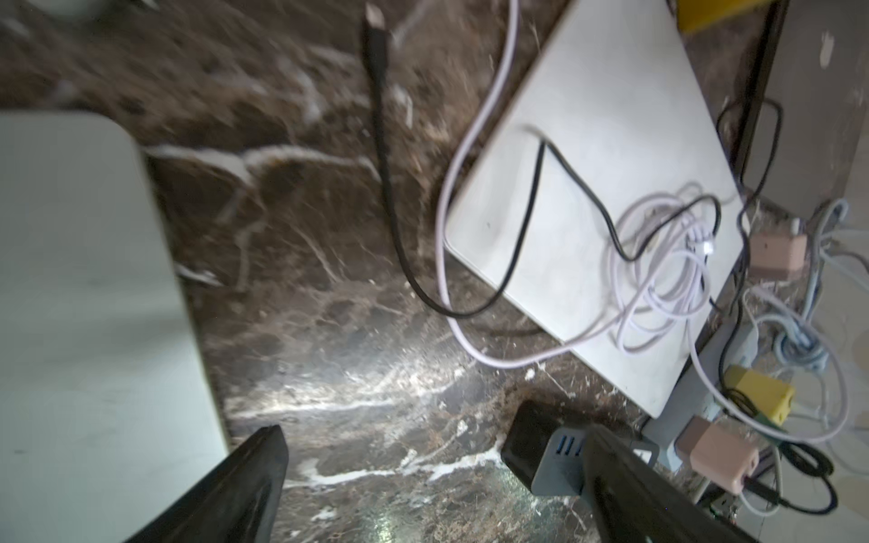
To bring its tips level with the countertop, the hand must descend 8 centimeters.
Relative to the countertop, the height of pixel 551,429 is 3 centimeters.
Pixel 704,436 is 4 centimeters above the countertop.
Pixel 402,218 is 0 centimeters above the countertop.
